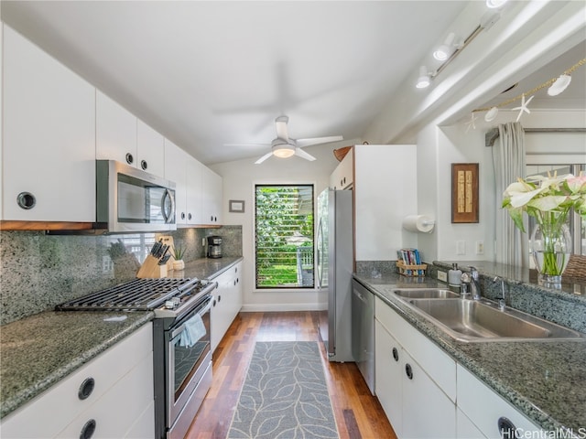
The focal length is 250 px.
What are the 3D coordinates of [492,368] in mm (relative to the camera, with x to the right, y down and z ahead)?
(660, 493, 832)

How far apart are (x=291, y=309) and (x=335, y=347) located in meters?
1.72

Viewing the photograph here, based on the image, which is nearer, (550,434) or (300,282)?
(550,434)

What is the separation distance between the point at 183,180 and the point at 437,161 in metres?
2.41

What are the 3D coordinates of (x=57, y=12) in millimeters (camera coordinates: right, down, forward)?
(-1090, -959, 1159)

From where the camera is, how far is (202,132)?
9.21 ft

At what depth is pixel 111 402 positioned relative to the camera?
1.04 m

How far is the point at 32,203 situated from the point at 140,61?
3.56 feet

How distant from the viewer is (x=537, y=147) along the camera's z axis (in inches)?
87.6

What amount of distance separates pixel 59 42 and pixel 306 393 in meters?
2.83

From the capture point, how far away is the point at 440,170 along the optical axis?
86.0 inches

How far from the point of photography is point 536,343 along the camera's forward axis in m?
1.01

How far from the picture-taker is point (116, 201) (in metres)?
1.38

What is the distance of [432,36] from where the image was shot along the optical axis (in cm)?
183

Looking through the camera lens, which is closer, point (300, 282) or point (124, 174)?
point (124, 174)

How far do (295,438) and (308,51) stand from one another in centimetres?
262

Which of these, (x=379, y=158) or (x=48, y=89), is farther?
(x=379, y=158)

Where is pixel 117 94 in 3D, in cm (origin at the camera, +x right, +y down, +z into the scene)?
(-131, -93, 187)

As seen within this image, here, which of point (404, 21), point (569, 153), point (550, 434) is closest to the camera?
point (550, 434)

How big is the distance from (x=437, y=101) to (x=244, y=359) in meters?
2.97

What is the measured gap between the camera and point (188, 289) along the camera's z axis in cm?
186

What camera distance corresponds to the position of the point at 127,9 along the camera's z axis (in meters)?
1.22

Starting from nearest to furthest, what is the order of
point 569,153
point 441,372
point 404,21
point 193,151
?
1. point 441,372
2. point 404,21
3. point 569,153
4. point 193,151
